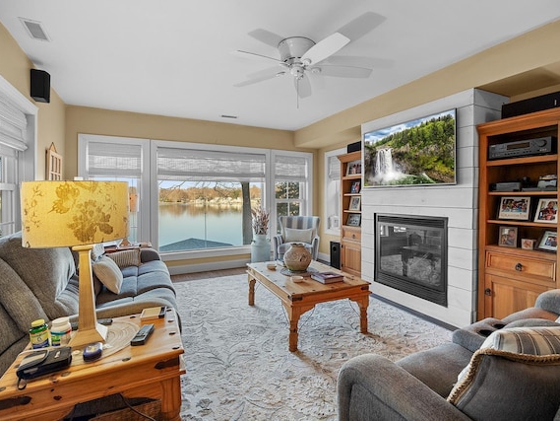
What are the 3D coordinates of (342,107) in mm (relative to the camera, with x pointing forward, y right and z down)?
(4462, 930, -1529)

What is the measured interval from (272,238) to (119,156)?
296cm

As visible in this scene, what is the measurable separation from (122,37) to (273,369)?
2.96 metres

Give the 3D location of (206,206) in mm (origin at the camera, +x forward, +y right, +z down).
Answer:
(5575, -1357, -72)

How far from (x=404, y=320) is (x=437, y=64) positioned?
2.64 m

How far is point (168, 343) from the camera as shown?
1437mm

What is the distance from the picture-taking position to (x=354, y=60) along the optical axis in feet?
9.37

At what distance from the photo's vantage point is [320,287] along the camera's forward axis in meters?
2.67

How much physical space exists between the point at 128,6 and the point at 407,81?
2.84 metres

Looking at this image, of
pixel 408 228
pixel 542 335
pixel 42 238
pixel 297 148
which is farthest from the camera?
pixel 297 148

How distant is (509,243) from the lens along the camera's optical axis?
2.77 m

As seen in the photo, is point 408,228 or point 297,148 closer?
point 408,228

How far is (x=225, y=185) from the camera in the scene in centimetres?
569

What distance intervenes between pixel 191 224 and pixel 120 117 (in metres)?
2.04

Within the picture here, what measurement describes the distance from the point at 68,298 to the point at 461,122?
11.9 feet

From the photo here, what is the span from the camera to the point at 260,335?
9.19ft

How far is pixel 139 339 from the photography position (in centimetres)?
145

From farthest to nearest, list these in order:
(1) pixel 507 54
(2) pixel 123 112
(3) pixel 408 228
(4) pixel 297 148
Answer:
(4) pixel 297 148 > (2) pixel 123 112 > (3) pixel 408 228 > (1) pixel 507 54

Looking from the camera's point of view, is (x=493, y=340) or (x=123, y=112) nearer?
(x=493, y=340)

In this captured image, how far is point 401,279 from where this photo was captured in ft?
11.9

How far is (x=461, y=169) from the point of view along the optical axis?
9.61ft

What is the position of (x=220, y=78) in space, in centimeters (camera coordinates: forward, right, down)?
(340, -66, -149)

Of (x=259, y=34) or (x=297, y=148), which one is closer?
(x=259, y=34)
